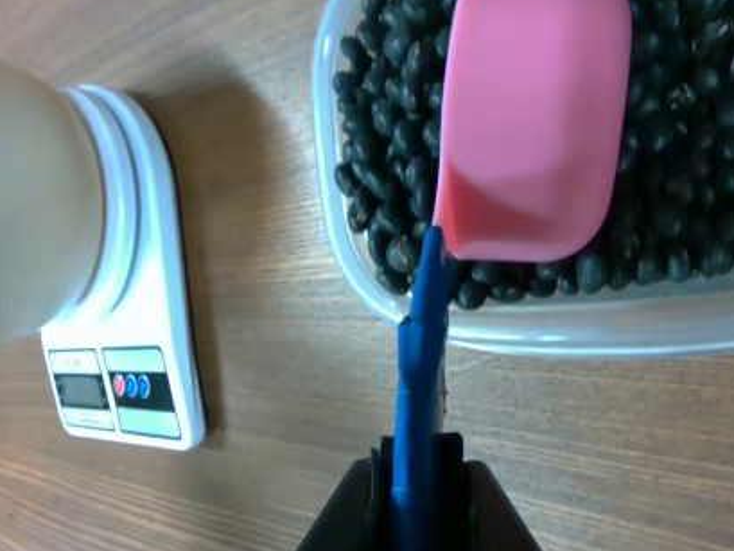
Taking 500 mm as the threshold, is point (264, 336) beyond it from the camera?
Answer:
no
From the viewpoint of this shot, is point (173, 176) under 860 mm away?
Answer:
yes
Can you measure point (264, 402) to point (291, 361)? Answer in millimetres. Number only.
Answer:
32
